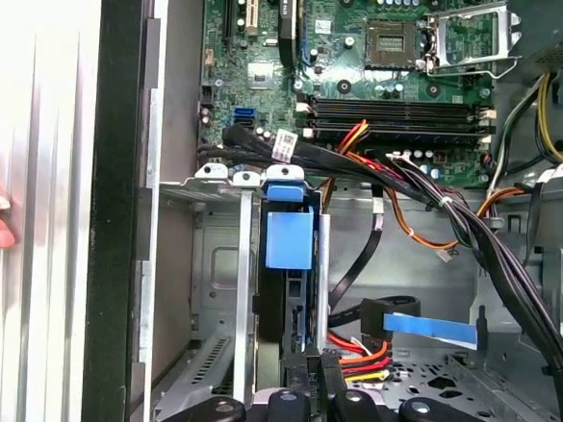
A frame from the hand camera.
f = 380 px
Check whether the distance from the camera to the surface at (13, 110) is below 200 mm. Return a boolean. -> false
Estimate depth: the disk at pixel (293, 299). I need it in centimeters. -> It's roughly 18.0 cm from the lens.
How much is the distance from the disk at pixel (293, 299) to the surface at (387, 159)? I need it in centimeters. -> That's roughly 13.7 cm.
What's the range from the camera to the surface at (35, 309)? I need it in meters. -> 0.338 m from the camera.
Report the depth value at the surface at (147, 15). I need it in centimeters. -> Depth: 17.0 cm.
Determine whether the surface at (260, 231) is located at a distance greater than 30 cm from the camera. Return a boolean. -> false
